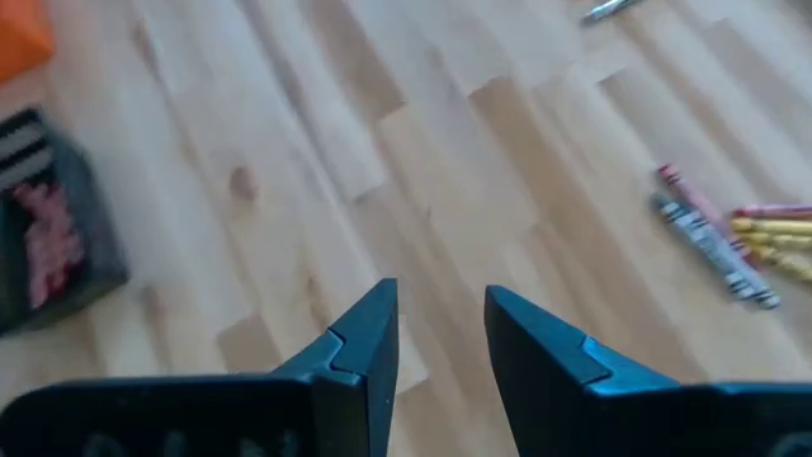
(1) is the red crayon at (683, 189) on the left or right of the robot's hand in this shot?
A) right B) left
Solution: A) right
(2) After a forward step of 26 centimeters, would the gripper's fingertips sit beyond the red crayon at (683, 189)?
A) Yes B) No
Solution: A) Yes
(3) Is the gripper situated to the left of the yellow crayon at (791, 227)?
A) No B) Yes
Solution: B) Yes
